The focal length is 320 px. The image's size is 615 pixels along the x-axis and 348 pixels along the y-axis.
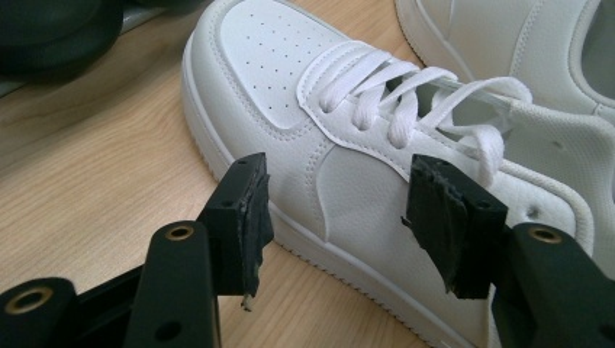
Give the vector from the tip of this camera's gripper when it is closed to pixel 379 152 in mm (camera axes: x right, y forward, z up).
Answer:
(18, 11, 10)

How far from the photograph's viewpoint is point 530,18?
0.644 ft

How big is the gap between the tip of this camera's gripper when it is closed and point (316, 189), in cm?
2.5

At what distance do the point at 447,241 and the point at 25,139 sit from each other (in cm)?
19.5

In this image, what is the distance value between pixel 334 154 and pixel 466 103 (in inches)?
2.27

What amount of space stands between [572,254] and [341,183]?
0.080m

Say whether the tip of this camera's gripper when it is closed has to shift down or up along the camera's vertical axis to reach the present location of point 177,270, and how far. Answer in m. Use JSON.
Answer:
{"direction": "down", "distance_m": 0.016}

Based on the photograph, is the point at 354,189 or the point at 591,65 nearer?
the point at 354,189

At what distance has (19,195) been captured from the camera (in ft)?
0.475

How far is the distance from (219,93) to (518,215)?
0.126 metres

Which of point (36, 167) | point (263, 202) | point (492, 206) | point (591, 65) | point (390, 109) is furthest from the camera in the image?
point (591, 65)

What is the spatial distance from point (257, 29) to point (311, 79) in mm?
40

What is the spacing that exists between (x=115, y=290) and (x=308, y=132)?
0.292 feet

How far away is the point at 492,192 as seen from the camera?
0.105 meters

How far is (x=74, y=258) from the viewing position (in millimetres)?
140

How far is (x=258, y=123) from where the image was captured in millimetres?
138

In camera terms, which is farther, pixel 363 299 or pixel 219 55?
pixel 363 299

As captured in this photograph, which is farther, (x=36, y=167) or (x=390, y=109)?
(x=36, y=167)

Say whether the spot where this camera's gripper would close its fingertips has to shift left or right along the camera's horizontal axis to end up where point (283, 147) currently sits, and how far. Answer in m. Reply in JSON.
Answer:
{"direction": "left", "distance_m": 0.020}

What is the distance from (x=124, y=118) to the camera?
0.175 m

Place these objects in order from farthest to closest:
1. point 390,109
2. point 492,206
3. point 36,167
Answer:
1. point 36,167
2. point 390,109
3. point 492,206

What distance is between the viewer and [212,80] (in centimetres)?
14.4

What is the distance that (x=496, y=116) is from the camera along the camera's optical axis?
0.128 m

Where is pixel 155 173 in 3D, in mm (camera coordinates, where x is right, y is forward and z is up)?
(-81, 167, 0)

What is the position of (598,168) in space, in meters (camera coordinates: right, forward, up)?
(0.110, 0.118, 0.002)

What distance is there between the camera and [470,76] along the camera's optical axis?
0.231 m

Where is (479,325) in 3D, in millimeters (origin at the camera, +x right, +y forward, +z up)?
(59, 107, -52)
